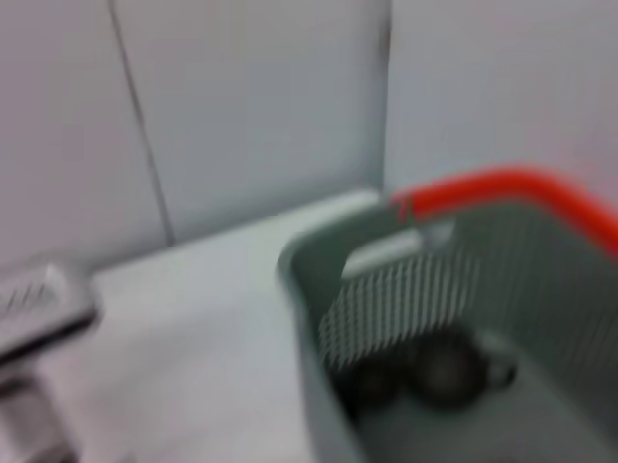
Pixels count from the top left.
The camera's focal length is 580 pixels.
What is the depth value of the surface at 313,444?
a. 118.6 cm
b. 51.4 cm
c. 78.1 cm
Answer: b. 51.4 cm
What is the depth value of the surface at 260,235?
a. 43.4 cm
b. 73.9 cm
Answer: b. 73.9 cm
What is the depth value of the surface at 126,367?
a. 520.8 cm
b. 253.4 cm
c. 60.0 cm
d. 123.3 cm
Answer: c. 60.0 cm
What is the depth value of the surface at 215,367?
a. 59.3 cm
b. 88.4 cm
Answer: a. 59.3 cm
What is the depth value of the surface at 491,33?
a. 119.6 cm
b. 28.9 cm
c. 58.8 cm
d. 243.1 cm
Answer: c. 58.8 cm
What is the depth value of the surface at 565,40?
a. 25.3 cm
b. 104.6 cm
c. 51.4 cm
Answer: c. 51.4 cm
